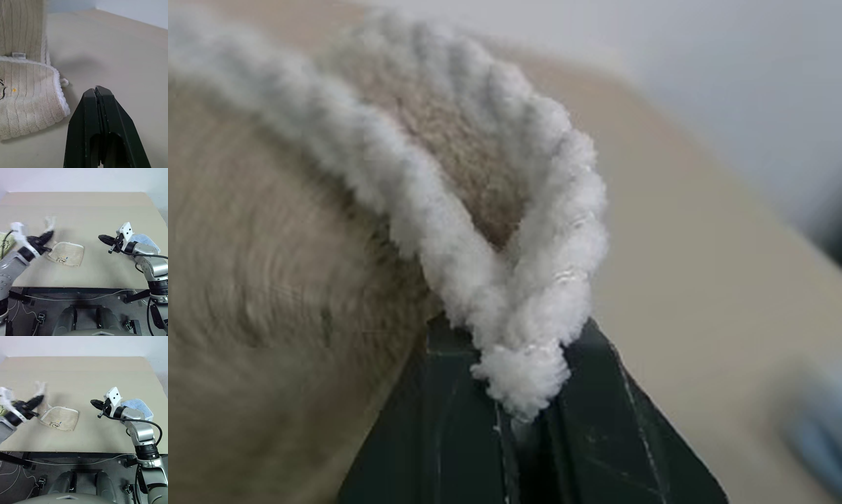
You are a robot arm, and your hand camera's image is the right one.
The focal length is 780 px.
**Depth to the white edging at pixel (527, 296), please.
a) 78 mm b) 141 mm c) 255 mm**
a

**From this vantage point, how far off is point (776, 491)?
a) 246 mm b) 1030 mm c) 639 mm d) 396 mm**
d

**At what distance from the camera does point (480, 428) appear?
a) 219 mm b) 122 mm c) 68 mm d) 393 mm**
c

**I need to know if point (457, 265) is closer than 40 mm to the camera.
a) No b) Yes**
a

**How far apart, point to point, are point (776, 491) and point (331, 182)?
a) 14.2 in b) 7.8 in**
a

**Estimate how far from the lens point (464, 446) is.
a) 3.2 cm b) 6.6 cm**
b

